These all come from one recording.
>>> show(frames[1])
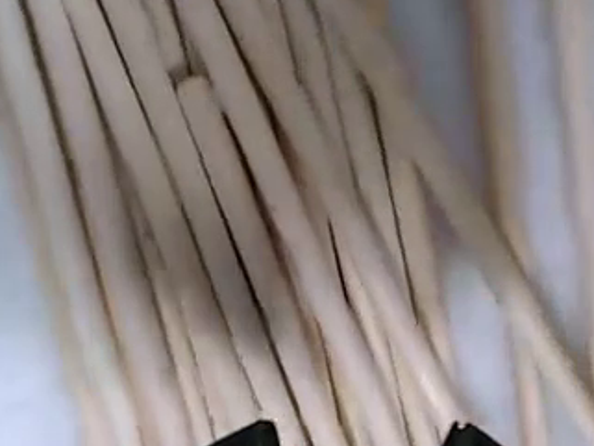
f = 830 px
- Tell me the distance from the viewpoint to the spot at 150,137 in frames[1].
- around 14.8 cm
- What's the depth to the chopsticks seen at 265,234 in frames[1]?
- around 15.4 cm
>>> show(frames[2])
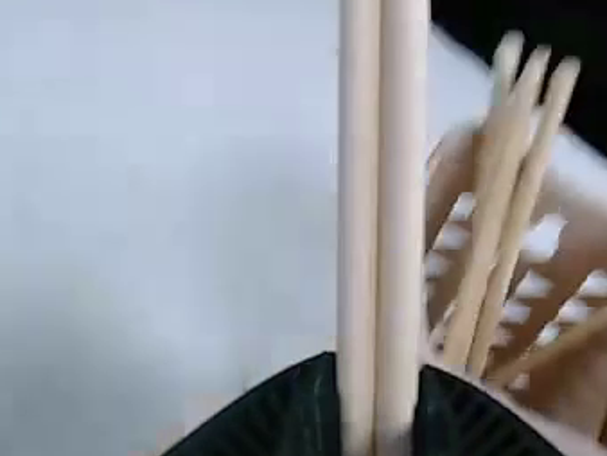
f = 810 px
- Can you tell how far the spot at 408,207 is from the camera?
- around 12.5 cm
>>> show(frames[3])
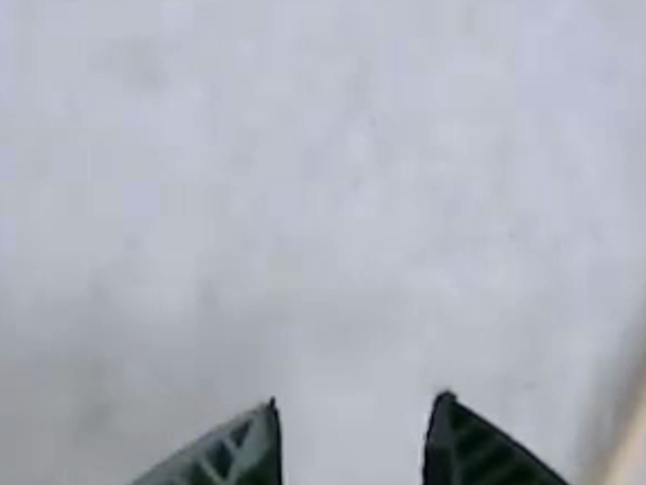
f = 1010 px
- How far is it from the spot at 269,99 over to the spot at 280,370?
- around 4.9 cm
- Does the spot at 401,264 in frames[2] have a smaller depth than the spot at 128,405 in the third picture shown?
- yes
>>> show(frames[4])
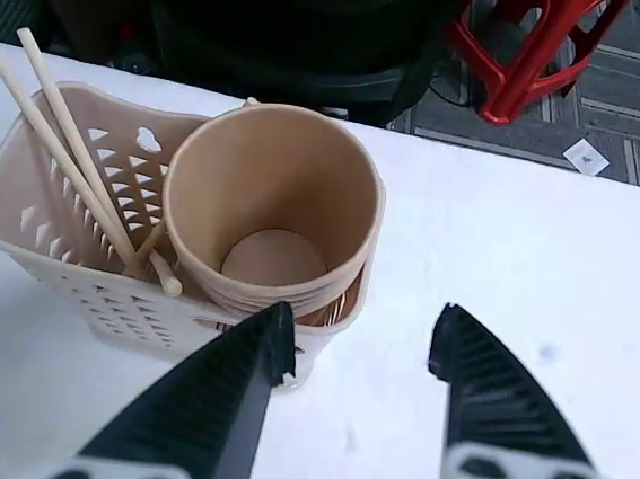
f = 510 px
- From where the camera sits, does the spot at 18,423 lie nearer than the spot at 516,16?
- yes
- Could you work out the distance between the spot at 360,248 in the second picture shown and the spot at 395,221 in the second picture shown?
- around 0.7 cm
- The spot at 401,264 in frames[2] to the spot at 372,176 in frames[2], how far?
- around 1.4 cm
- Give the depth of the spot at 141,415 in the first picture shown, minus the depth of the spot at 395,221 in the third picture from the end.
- 3.2 cm
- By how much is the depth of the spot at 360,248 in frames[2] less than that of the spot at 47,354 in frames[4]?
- 18.8 cm
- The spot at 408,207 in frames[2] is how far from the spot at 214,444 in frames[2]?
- around 4.5 cm
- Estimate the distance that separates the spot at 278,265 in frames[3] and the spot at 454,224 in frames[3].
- around 3.2 cm
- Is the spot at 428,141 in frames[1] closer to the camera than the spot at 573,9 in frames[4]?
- yes
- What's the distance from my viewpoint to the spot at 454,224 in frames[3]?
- around 17.6 cm
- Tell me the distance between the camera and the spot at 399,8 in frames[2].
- around 11.9 cm
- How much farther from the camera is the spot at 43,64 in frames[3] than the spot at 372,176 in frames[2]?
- 6.9 cm
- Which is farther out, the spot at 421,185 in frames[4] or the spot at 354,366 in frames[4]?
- the spot at 421,185 in frames[4]
